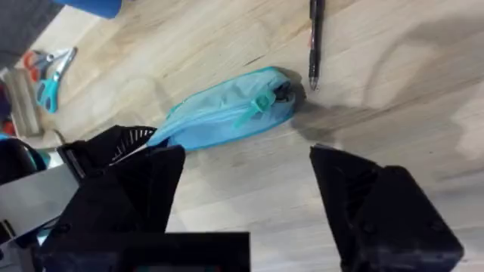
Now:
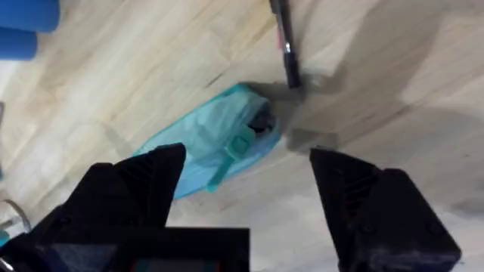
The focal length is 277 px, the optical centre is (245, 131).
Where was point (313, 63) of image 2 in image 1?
[331, 61]
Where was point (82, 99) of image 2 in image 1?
[143, 57]
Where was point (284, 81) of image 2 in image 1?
[306, 71]
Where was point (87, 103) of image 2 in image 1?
[147, 61]
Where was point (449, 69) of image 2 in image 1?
[429, 84]
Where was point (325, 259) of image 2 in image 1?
[307, 221]
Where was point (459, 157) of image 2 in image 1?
[425, 153]
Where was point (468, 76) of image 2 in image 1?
[442, 92]
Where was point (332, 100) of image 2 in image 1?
[339, 92]
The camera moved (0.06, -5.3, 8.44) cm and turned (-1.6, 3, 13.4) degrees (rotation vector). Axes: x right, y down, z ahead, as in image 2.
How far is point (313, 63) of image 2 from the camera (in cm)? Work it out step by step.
In image 1: (331, 61)
Lens distortion: small
Corrected for the turn = (331, 61) rotated by (1.6, -3, -13.4) degrees = (297, 37)
Shift in y = 37 - 63 = -26 px
Pixels from centre = 37 - 131 = -94 px
Depth = (focal length * move down - pixels from centre * move ahead) / shift = (277 * (-5.3) - (-94) * 8.44) / (-26) = (-1468.1 - (-793.36)) / (-26) = -674.74 / (-26) = 26.0 cm
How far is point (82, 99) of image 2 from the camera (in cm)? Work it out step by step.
In image 1: (143, 57)
Lens distortion: small
Corrected for the turn = (143, 57) rotated by (1.6, -3, -13.4) degrees = (110, 75)
Shift in x = 110 - 82 = 28 px
Pixels from centre = 110 - 245 = -135 px
Depth = (focal length * move right - pixels from centre * move ahead) / shift = (277 * 0.06 - (-135) * 8.44) / 28 = (16.62 - (-1139.4)) / 28 = 1156.02 / 28 = 41.3 cm
